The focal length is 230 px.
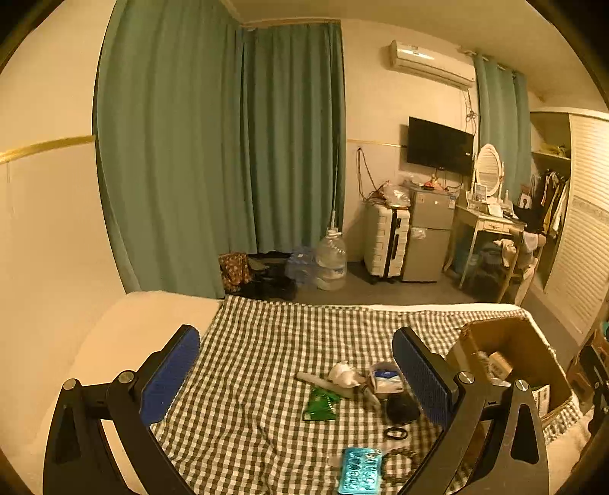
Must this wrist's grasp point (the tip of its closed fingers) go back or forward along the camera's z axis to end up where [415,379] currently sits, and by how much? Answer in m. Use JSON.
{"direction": "back", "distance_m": 0.052}

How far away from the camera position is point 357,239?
2.171m

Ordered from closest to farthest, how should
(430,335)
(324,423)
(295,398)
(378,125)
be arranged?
(324,423)
(295,398)
(430,335)
(378,125)

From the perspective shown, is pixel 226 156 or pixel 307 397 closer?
pixel 307 397

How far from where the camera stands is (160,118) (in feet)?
2.601

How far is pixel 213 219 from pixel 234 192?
18.07 inches

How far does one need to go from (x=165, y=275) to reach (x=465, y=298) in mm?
2180

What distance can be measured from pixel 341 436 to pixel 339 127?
2.075 m

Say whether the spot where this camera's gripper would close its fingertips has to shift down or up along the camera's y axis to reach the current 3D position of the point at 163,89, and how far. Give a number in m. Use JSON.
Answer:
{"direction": "up", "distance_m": 0.833}

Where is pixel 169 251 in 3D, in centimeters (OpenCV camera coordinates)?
(-60.3, -4.2, 101.2)

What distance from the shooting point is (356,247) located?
2.202 metres

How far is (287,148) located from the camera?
6.360ft

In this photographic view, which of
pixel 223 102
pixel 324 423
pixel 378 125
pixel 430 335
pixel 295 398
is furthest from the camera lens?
pixel 378 125

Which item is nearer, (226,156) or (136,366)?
(136,366)

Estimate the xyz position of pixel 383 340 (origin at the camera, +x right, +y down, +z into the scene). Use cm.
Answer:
(22.1, 20.1, 53.3)

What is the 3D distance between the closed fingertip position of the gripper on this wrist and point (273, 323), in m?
0.482

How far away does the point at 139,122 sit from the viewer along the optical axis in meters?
0.673

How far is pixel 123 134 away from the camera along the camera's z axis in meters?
0.612

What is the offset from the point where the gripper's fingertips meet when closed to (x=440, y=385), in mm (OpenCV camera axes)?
(51, 9, -69)

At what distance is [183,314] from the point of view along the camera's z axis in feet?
2.032

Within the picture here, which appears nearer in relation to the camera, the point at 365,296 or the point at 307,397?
the point at 307,397

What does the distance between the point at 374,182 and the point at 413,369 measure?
2.101 metres

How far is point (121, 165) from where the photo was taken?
25.45 inches

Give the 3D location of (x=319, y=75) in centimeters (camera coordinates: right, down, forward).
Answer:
(21.7, -165.1, 160.0)

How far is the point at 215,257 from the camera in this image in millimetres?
1500

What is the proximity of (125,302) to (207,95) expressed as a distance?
1.342 m

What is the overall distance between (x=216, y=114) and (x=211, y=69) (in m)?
0.355
